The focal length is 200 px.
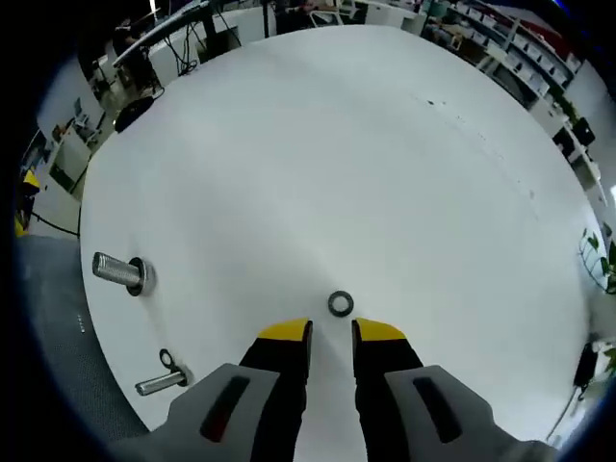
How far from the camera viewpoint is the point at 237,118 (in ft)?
0.698

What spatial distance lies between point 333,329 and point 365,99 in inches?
10.68

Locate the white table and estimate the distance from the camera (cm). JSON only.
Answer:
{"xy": [318, 144], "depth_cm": 19.5}

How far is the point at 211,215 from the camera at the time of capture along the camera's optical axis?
0.165 m

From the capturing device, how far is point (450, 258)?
0.156 meters

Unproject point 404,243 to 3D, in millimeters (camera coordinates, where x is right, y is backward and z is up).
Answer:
(68, -160, -10)

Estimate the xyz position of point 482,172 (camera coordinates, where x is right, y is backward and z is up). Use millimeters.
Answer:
(207, -196, 76)

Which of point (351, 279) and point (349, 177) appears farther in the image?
point (349, 177)

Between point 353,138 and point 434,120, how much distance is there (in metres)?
0.138

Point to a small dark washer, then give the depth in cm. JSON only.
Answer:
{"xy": [340, 304], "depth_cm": 14.2}

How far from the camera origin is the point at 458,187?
185 mm

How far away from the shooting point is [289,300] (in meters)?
0.143

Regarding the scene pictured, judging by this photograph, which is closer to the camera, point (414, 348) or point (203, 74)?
point (414, 348)

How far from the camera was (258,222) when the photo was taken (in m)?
0.164

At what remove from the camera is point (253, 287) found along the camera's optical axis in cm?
14.5

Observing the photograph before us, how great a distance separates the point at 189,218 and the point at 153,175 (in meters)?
0.104

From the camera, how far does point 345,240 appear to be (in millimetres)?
160

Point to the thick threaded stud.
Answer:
(120, 271)

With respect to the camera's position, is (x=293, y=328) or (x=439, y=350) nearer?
(x=293, y=328)

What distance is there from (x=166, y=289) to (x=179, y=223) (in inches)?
2.51
